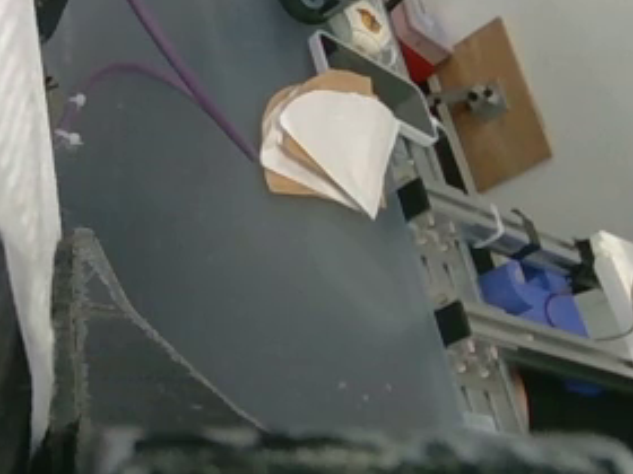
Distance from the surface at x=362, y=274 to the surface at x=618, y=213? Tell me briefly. About 178.8 centimetres apart.
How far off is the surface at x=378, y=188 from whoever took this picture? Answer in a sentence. The depth is 85.0 centimetres.
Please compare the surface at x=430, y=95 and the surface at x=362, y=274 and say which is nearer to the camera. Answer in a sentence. The nearer one is the surface at x=362, y=274.
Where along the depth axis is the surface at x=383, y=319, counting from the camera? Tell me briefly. Looks like 79.8 centimetres.
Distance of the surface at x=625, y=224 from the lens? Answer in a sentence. It's 245.7 centimetres away.
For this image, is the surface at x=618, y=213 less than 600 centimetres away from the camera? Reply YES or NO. YES
